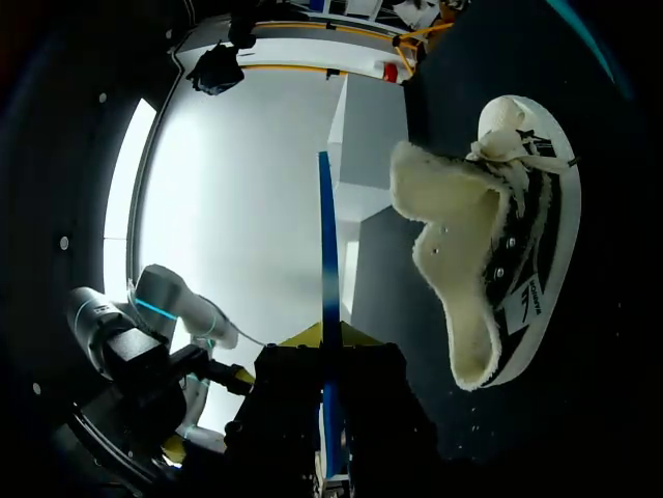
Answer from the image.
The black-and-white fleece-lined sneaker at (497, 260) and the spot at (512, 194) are 3.9 cm apart.
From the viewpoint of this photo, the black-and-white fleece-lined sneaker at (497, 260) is 9.3 cm away.
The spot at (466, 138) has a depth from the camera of 22.2 cm.
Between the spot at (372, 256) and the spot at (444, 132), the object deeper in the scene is the spot at (372, 256).
